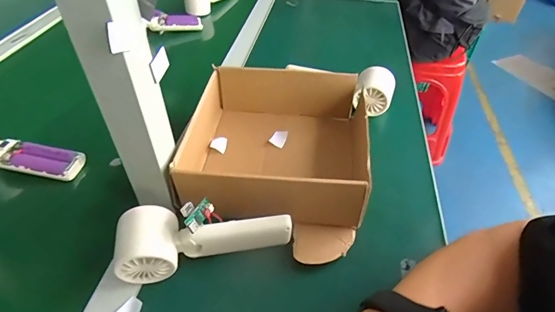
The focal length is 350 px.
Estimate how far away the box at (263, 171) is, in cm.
42.8
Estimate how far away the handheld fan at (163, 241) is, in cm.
34.2
